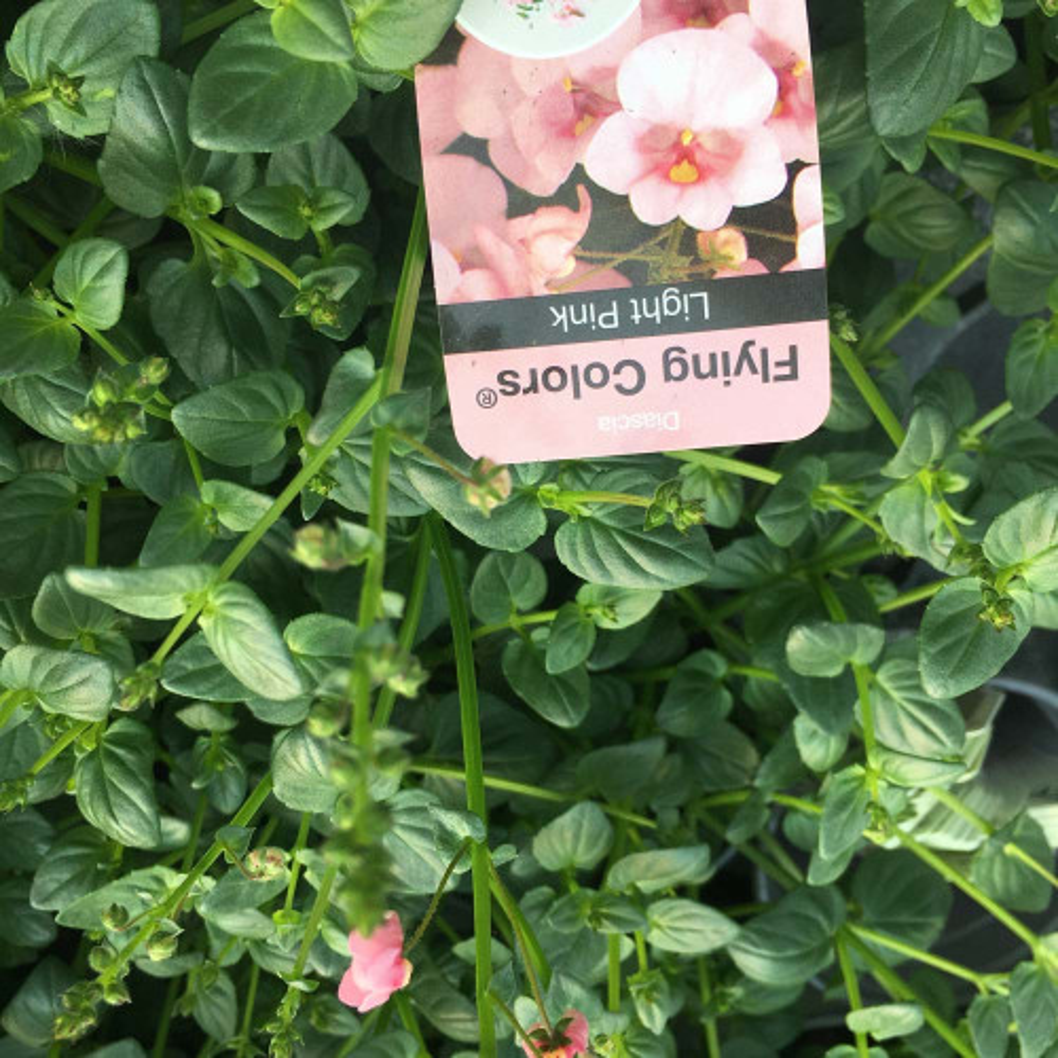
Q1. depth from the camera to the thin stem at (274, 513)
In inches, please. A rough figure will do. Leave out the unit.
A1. 10

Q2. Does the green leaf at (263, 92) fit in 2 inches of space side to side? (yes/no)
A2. Yes

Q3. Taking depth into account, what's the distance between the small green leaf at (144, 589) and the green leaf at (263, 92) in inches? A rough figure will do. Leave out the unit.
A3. 3

